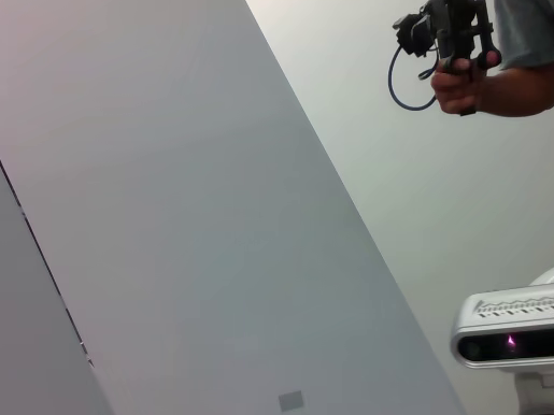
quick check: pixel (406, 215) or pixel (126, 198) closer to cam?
pixel (126, 198)
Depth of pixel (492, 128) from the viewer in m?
2.27 meters
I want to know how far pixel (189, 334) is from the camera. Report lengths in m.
0.84 meters
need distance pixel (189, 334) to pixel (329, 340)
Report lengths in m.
0.18 meters
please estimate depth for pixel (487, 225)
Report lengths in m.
2.29 meters
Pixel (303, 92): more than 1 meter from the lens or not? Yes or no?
yes
